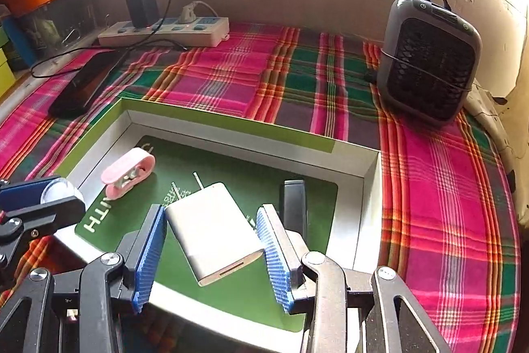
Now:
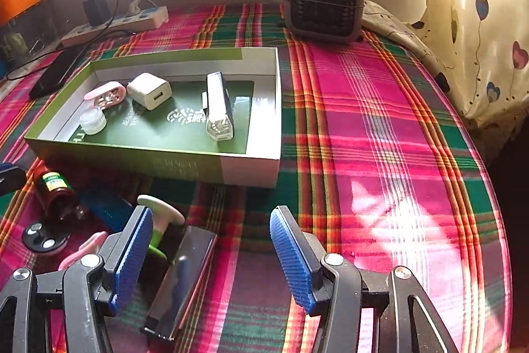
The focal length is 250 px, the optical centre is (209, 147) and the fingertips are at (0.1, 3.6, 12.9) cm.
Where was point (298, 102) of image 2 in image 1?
[384, 231]
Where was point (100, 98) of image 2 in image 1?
[124, 177]
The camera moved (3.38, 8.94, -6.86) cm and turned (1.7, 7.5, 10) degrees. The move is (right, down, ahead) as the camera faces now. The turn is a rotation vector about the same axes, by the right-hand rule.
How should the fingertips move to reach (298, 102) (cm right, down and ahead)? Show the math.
Match in image 1: (384, 231)
Lens distortion: too large to triangulate
Estimated depth ≈ 23.0 cm
Right of the camera ≈ 8.7 cm
Down from the camera ≈ -4.4 cm
From the fingertips = (right, down, depth) - fingertips = (8.7, -4.4, 23.0) - (0.1, 3.6, 12.9) = (8.6, -8.0, 10.1) cm
Between the fingers? no
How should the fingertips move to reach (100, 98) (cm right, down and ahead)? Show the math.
Match in image 1: (124, 177)
Lens distortion: small
With the camera's turn undone = (124, 177) rotated by (-1.7, -7.5, -10) degrees = (93, 205)
Shift in y = 205 - 98 = 107 px
Pixels from centre = 205 - 147 = 58 px
Depth = (focal length * move down - pixels from centre * move ahead) / shift = (250 * 8.94 - 58 * (-6.86)) / 107 = (2235 - (-397.88)) / 107 = 2632.88 / 107 = 24.6 cm
Right of the camera ≈ -11.7 cm
Down from the camera ≈ -5.3 cm
From the fingertips = (right, down, depth) - fingertips = (-11.7, -5.3, 24.6) - (0.1, 3.6, 12.9) = (-11.8, -8.9, 11.7) cm
Between the fingers? no
